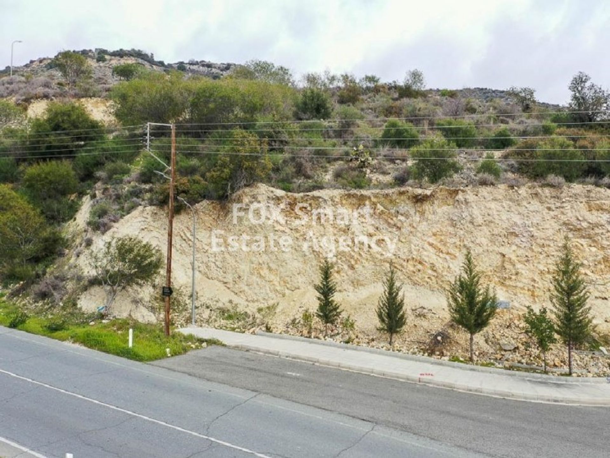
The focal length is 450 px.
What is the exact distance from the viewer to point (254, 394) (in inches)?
499

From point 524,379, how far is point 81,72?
64396 mm

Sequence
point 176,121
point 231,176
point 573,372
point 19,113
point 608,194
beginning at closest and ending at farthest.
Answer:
point 573,372 → point 608,194 → point 231,176 → point 176,121 → point 19,113

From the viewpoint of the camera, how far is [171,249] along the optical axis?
64.2 feet

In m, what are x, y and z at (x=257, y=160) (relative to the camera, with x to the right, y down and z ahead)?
(-2.72, -3.91, 25.95)

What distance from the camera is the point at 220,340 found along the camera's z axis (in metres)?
19.4

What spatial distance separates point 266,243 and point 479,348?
11.8 m

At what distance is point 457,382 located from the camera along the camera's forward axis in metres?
14.4

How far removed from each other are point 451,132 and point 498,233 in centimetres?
1398

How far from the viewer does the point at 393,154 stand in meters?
29.0

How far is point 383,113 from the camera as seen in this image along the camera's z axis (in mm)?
41219

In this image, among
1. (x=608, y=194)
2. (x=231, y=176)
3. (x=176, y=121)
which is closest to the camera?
(x=608, y=194)

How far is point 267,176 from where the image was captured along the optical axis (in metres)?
27.2

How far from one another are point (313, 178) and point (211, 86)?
12406mm

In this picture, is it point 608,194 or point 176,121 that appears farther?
point 176,121

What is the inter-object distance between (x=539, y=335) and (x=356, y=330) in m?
7.41

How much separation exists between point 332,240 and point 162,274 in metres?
9.52

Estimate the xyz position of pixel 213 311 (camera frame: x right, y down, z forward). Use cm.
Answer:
(-474, 423, 2323)

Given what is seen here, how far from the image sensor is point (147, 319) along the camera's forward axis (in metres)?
22.8

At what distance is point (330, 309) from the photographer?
65.7ft

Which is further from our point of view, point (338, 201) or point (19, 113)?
point (19, 113)

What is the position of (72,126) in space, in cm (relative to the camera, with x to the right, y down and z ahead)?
(-1944, -852, 3766)

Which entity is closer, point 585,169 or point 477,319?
point 477,319
